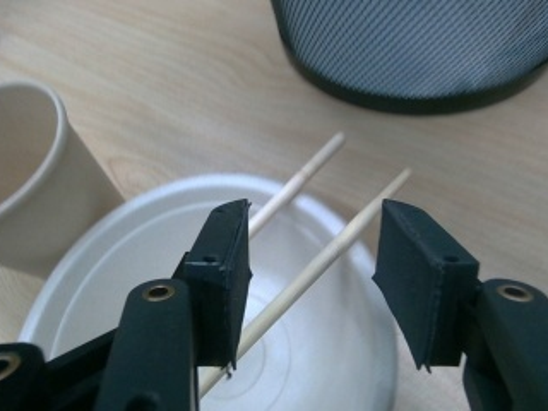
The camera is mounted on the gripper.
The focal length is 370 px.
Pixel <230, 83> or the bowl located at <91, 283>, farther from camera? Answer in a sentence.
It would be pixel <230, 83>.
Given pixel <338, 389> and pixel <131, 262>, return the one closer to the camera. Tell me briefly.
Pixel <338, 389>.
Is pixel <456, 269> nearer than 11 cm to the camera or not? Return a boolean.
True
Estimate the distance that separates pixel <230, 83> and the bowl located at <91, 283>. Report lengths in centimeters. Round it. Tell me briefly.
About 16 cm.
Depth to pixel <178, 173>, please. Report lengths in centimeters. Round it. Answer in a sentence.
Pixel <178, 173> sits about 23 cm away.
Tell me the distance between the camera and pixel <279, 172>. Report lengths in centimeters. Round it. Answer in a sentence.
The depth is 22 cm.
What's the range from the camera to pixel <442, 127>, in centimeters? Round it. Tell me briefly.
21 cm, roughly.
